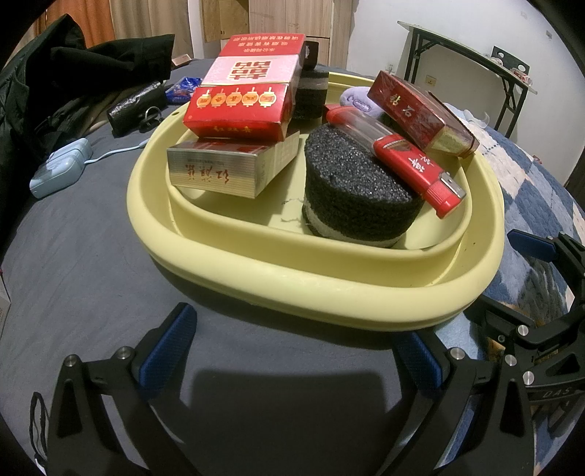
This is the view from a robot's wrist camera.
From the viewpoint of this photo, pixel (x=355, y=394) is 8.3 cm away.
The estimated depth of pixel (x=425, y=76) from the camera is 118.6 cm.
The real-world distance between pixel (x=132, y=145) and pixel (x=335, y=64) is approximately 178.9 cm.
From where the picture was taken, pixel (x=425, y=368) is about 7.2 cm away.
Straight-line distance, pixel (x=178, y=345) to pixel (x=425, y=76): 209.7 cm.
